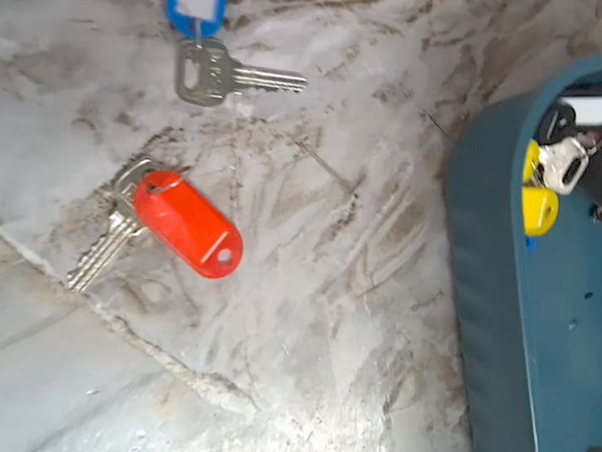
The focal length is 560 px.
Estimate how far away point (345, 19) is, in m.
0.240
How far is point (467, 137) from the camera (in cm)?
23.8
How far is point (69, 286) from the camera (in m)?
0.200
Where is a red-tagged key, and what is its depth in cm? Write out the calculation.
Pixel: (178, 213)
Endpoints: (141, 181), (236, 266)
Size in the image = √((236 − 141)² + (266 − 181)²) = 127 px
Actual size ≈ 4.7 cm
Depth = focal length × actual size ÷ size in the image = 560 × 4.7 ÷ 127 = 20.7 cm
